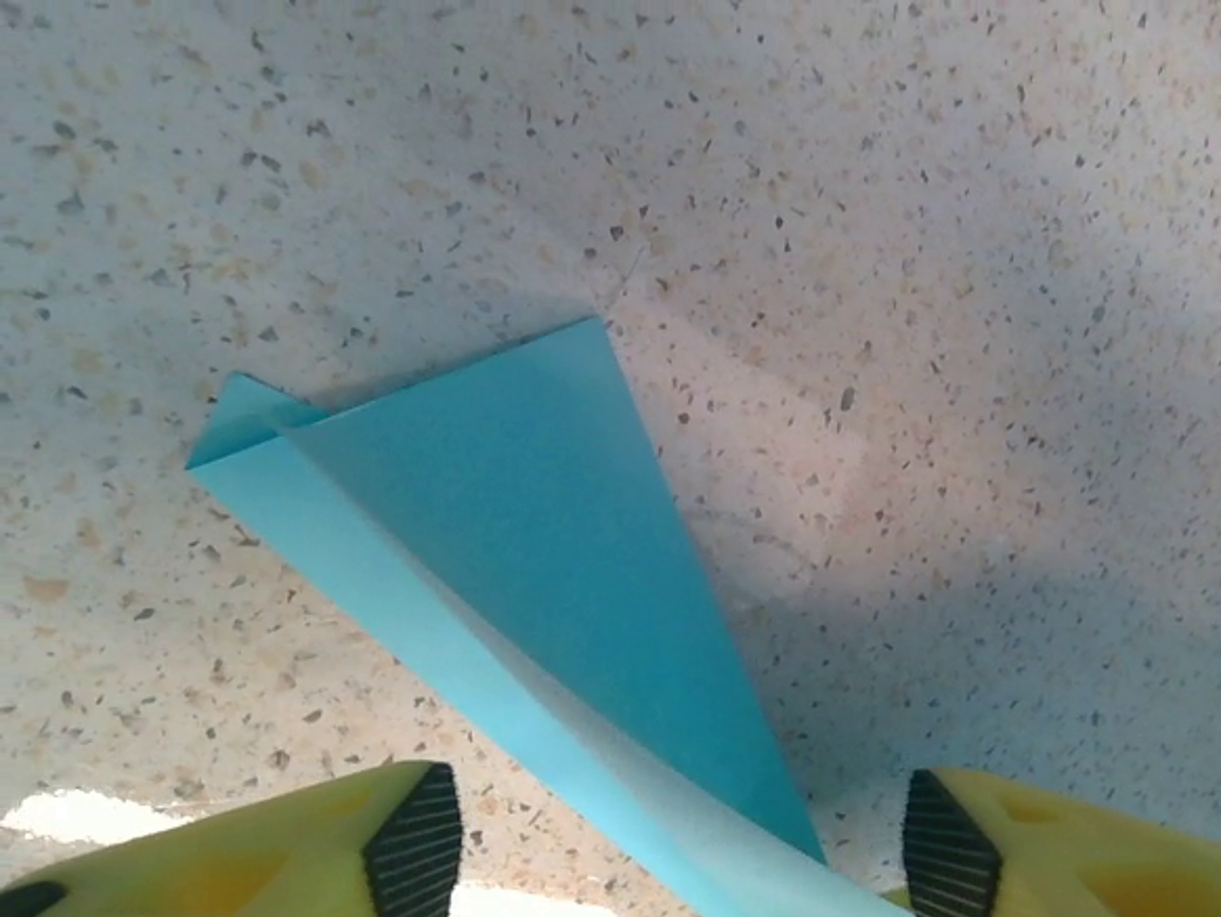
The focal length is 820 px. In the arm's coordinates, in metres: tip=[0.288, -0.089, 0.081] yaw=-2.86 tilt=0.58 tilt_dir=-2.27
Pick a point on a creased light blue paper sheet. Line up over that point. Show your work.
Creased light blue paper sheet: at (483, 513)
Going straight down, the gripper lands at: (511, 635)
Error right in the image ≈ -0.003 m
Error up in the image ≈ 0.024 m
Image right, in the arm's axes = (cos(yaw), sin(yaw)) = (cos(-2.86), sin(-2.86)) = (-0.961, -0.278)
Image up, in the arm's axes = (-sin(yaw), cos(yaw)) = (0.278, -0.961)
Move = error right × image right + error up × image up = -0.003 × (-0.961, -0.278) + 0.024 × (0.278, -0.961) = (0.010, -0.022) m
New position = tip + move = (0.288, -0.089) + (0.010, -0.022) = (0.298, -0.111) m
Length of the move = √(0.010² + (-0.022)²) = 0.024 m
Lined up before the move (within 0.02 m)? 0.024 ≥ 0.02, so no
